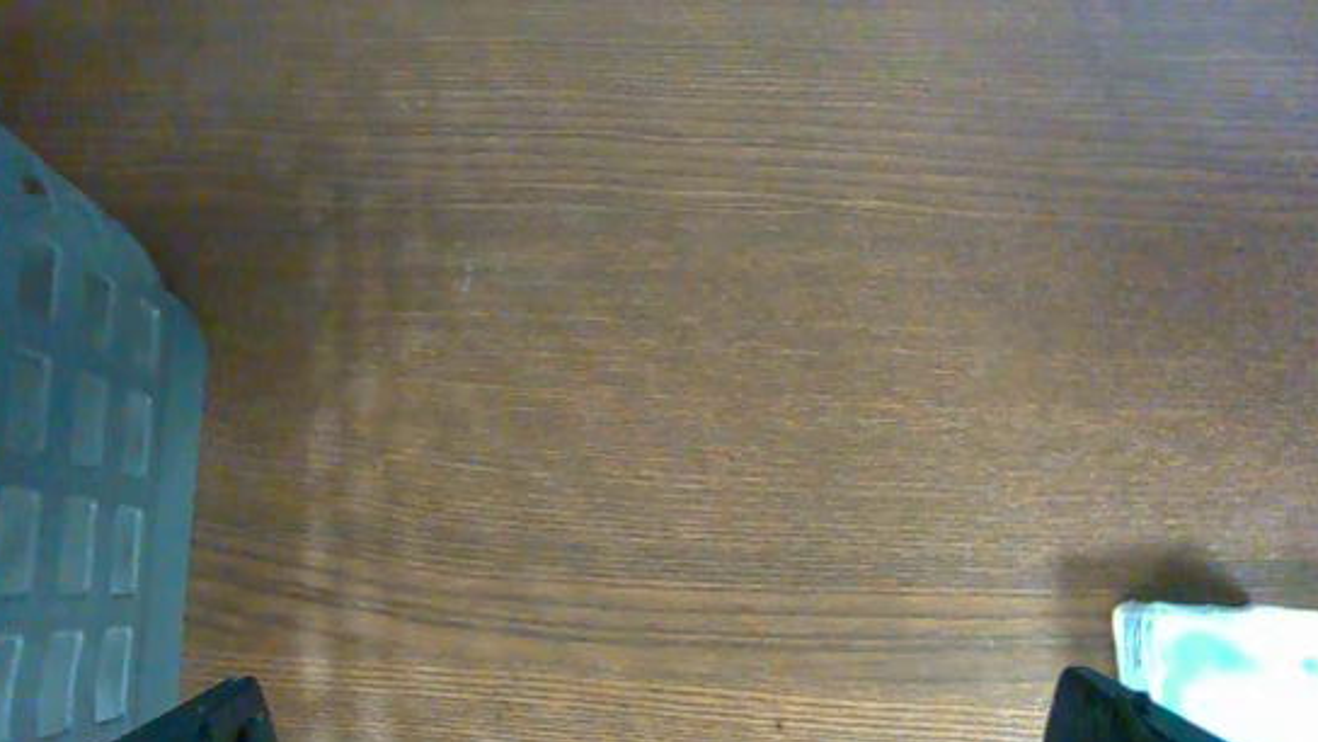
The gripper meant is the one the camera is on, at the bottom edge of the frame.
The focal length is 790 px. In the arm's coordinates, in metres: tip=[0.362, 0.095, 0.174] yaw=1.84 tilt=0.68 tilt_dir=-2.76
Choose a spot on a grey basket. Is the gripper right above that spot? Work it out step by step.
Grey basket: pixel (47, 350)
Going straight down, the gripper lands at: (710, 650)
Gap right in the image: about -0.181 m
Gap up in the image: about 0.081 m
Image right, in the arm's axes = (cos(yaw), sin(yaw)) = (cos(1.84), sin(1.84)) = (-0.266, 0.964)
Image up, in the arm's axes = (-sin(yaw), cos(yaw)) = (-0.964, -0.266)
Move = gap right * image right + gap up * image up = -0.181 * (-0.266, 0.964) + 0.081 * (-0.964, -0.266) = (-0.030, -0.196) m
Target = tip + move = (0.362, 0.095) + (-0.030, -0.196) = (0.332, -0.101) m
Length of the move = sqrt((-0.030)^2 + (-0.196)^2) = 0.198 m
Lined up (within 0.02 m)? 0.198 >= 0.02, so no
